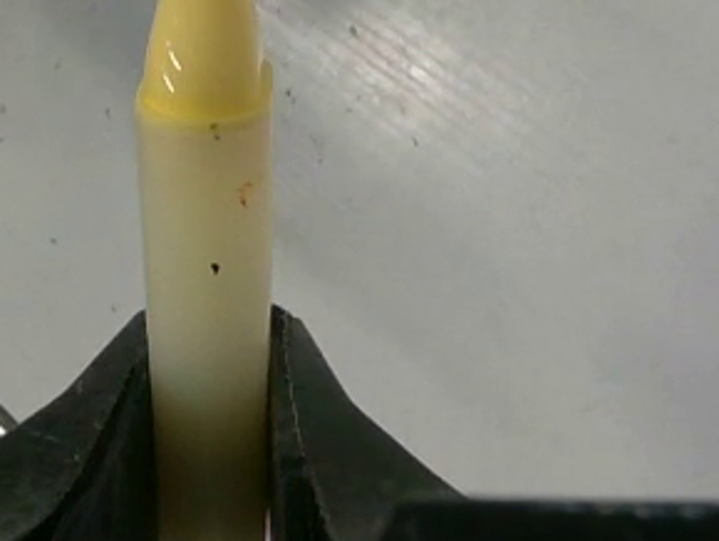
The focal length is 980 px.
How far into the scene is the spot at x=507, y=137, counting from the camera? Measure in m. Answer in JSON. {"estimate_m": 0.292}
How far is the spot at x=680, y=353 located from the spot at x=507, y=174? Measure in m. Answer in JSON. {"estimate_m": 0.070}
Please tell me the depth of the spot at x=507, y=174 as seen from the camera. Measure in m. Answer in JSON. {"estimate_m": 0.295}
Compare the depth of the spot at x=45, y=172 and the spot at x=502, y=318; which is closer to the camera? Answer in JSON. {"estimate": "spot at x=502, y=318"}
Distance of the spot at x=573, y=137 from the lens? Measure in m. Answer in JSON. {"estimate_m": 0.284}
Can you measure the spot at x=502, y=318 to the spot at x=45, y=172? Measure in m. Answer in JSON. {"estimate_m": 0.191}
